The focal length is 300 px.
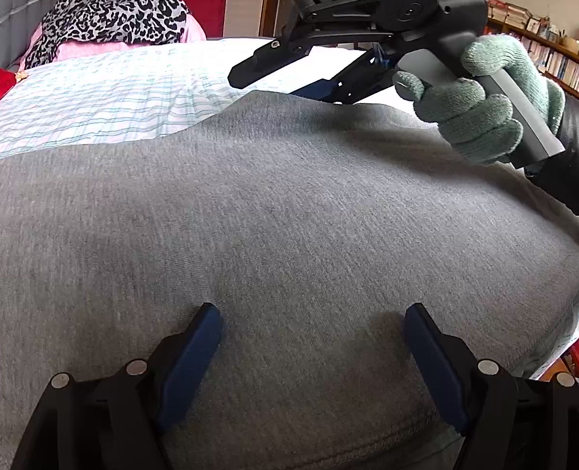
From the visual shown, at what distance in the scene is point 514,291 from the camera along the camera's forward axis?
0.135 metres

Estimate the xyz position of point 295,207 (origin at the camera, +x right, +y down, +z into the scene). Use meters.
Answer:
(0.003, -0.015, 0.162)

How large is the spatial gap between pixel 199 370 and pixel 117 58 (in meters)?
0.690

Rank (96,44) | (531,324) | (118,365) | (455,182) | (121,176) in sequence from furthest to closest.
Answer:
1. (96,44)
2. (455,182)
3. (121,176)
4. (531,324)
5. (118,365)

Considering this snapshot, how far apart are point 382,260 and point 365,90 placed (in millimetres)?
161

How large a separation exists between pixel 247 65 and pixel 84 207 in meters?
0.127

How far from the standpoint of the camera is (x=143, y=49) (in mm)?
536

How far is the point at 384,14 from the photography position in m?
0.126

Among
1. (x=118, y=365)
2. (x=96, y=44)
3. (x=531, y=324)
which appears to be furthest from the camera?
(x=96, y=44)

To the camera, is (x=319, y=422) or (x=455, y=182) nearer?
(x=319, y=422)

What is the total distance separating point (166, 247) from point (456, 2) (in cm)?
21.0

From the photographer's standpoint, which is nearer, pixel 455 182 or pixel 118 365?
pixel 118 365

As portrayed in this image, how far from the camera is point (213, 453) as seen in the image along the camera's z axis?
7.2cm

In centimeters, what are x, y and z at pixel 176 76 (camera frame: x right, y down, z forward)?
(-20.6, -28.0, 44.5)

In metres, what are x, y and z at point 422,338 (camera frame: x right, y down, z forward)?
(0.046, 0.037, 0.092)

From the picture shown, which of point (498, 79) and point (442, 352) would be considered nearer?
point (442, 352)

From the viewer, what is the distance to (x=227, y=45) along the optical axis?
589 mm

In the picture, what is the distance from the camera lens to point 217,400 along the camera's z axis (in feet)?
0.282

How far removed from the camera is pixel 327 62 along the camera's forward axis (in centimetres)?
62.1

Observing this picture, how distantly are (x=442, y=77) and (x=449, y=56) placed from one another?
0.017 m

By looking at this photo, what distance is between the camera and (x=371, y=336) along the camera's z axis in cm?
11.2

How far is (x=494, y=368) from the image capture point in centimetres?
6.4
